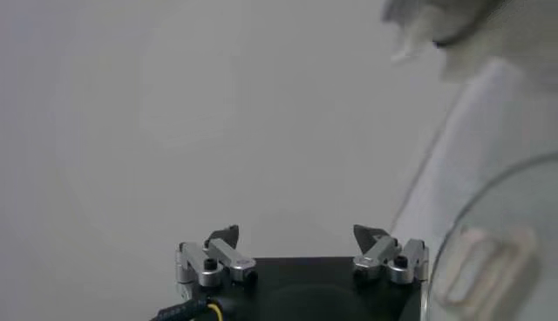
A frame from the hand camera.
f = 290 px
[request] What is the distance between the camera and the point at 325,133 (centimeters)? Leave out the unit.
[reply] 62.4
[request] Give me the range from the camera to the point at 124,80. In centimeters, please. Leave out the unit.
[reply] 66.0
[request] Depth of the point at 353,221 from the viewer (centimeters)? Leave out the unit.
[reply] 65.0
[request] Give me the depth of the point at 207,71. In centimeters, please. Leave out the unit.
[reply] 63.3
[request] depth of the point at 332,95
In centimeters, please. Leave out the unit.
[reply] 60.9
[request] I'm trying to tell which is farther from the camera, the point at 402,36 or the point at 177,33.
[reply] point at 177,33
